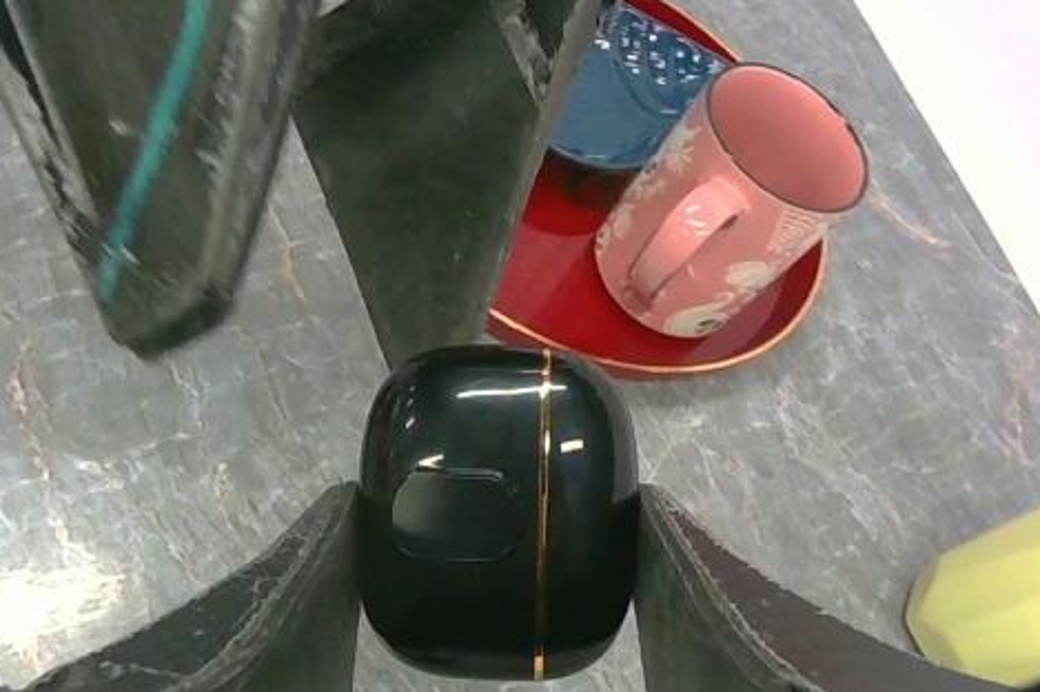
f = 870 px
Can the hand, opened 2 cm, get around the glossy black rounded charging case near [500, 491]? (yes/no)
No.

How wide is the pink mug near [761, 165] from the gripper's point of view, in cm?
Close to 8.0 cm.

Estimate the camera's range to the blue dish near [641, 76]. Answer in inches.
Estimated at 20.7 in.

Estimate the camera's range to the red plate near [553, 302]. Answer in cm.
Estimated at 44.6 cm.

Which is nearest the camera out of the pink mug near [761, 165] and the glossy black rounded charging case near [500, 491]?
Should be the glossy black rounded charging case.

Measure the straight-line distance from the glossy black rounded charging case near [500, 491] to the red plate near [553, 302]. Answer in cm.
My estimate is 32.4 cm.

